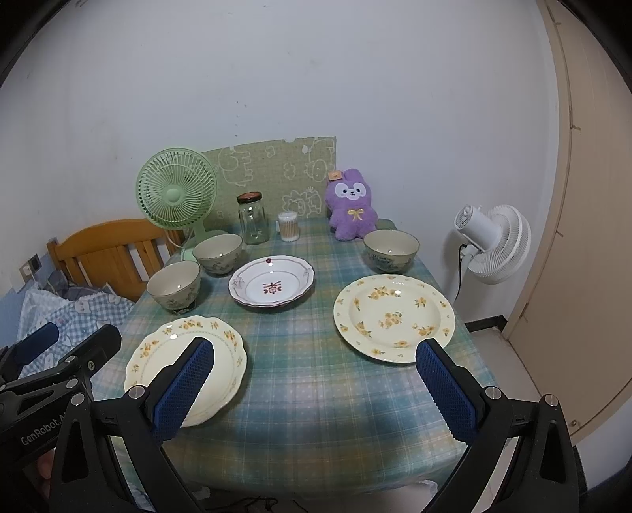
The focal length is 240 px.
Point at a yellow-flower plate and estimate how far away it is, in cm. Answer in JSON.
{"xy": [382, 314], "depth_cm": 41.1}
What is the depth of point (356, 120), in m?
0.617
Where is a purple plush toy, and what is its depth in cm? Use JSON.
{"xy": [347, 196], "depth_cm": 64.5}
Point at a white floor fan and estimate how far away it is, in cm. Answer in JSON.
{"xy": [499, 236], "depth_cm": 60.9}
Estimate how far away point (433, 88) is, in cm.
54.2
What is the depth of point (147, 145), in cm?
59.5
